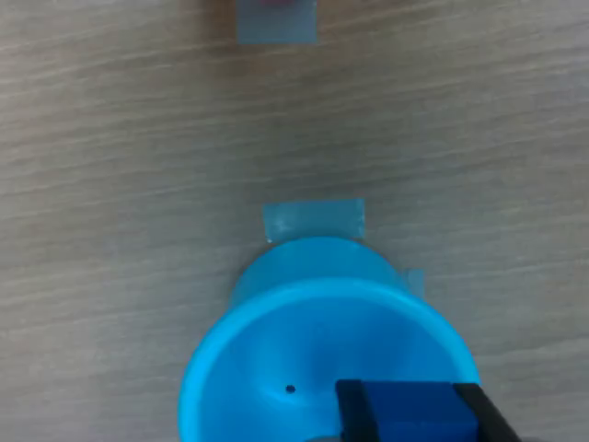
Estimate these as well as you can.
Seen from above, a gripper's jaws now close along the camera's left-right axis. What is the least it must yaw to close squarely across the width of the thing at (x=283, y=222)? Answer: about 88 deg
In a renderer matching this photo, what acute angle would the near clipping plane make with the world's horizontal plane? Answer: about 16 deg
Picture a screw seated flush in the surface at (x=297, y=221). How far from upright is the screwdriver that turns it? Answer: about 2 deg
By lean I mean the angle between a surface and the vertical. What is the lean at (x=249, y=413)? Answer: about 7 deg
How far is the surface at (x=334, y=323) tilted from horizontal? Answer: about 4 deg
